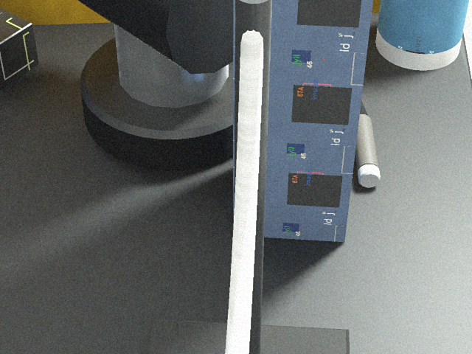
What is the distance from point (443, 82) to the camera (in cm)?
72.7

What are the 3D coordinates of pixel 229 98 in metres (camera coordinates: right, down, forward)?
(-0.004, -0.052, 0.658)

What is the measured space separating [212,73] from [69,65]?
0.473 ft

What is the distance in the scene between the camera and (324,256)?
0.60m

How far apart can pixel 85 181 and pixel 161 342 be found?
0.15m

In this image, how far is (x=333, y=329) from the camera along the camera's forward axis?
0.55 m

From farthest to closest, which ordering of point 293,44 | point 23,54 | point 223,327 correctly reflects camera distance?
point 23,54 > point 223,327 > point 293,44

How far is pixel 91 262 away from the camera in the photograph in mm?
600

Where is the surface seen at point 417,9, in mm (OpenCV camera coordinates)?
(128, -119, 702)

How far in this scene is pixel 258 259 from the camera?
1.520 ft

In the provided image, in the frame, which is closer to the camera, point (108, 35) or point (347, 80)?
point (347, 80)

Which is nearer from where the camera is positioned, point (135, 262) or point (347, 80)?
point (347, 80)

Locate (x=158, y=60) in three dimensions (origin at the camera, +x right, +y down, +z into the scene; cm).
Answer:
(-4.9, -7.3, 62.5)

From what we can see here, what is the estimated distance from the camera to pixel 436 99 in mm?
713

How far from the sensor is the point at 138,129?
0.64 m

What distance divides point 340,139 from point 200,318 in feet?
0.43

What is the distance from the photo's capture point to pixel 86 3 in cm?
62.5

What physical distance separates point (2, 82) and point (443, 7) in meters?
0.32

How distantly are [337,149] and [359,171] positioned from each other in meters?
0.09

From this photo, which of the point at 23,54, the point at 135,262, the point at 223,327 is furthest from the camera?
the point at 23,54

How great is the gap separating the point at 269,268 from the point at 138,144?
0.12m

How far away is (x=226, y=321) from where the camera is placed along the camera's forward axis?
0.57 meters
